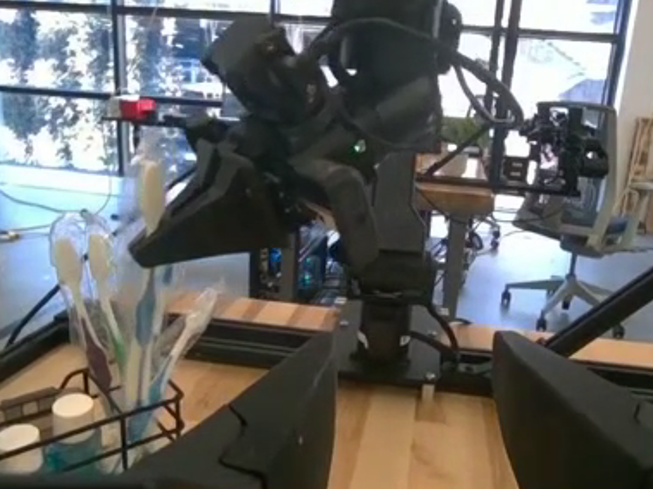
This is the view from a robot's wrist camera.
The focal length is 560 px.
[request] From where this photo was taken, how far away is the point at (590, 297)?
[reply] 117.6in
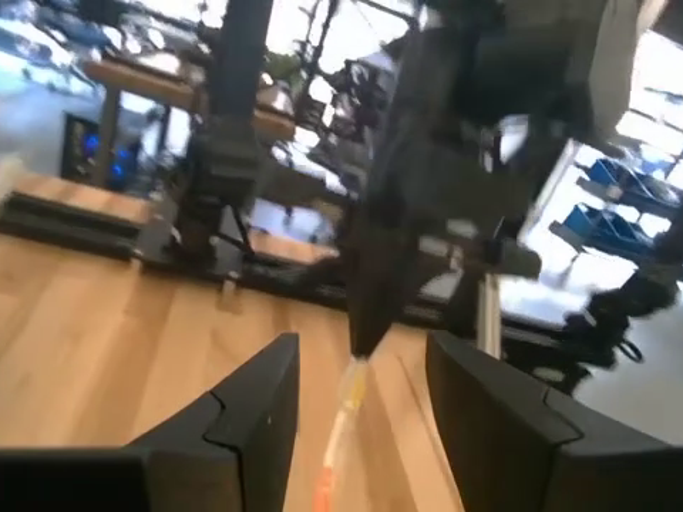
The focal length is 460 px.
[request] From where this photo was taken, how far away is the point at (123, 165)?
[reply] 87.2in
